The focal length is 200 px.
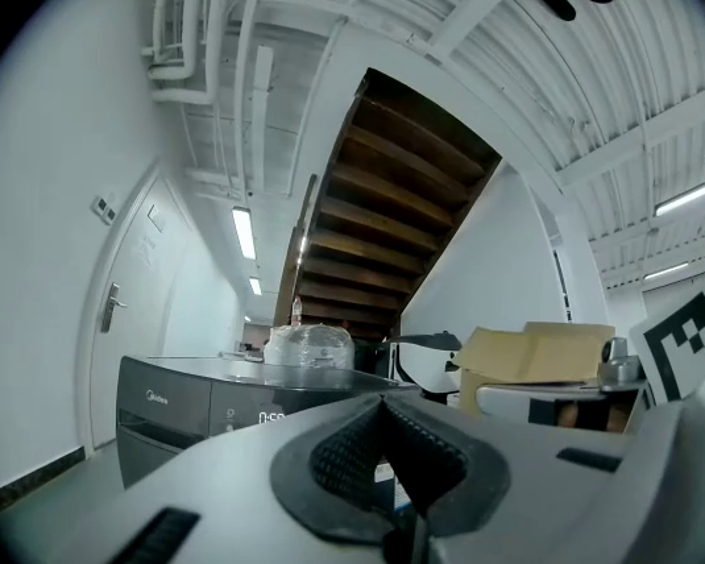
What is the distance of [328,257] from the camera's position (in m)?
1.848

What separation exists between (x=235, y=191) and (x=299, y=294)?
1237mm

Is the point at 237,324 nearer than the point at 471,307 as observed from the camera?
No

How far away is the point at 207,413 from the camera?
0.236m

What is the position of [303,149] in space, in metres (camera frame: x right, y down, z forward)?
(-0.397, -1.033, 1.420)

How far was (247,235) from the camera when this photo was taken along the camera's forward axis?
94.24 inches

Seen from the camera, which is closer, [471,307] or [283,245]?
[471,307]

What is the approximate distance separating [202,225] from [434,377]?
9.522ft

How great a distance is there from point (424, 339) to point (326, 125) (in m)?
1.653

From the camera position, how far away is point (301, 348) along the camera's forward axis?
1144mm

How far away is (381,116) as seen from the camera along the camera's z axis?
1130 mm

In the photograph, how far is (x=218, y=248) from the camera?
110.59 inches

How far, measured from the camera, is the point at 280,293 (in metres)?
2.005

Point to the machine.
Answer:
(181, 401)

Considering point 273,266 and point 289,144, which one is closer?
point 289,144

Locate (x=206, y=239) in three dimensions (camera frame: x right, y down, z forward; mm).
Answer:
(-1924, -583, 2358)

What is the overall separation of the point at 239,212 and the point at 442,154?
201.2 centimetres

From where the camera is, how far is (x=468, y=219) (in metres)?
1.653
